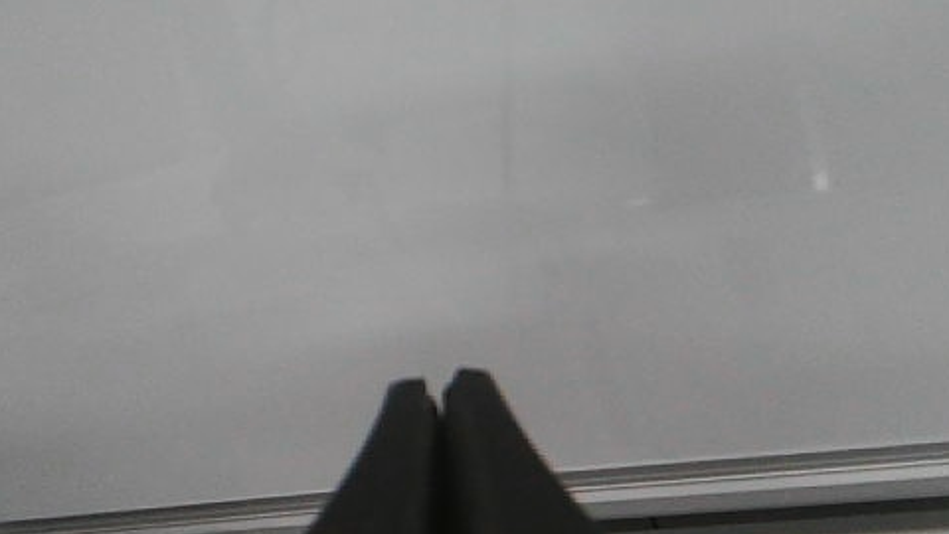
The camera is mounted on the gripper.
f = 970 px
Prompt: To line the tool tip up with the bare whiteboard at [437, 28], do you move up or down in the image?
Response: up

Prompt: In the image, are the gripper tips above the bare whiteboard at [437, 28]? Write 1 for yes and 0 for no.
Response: 0

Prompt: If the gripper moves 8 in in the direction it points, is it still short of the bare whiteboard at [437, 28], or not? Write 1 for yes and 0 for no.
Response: 0

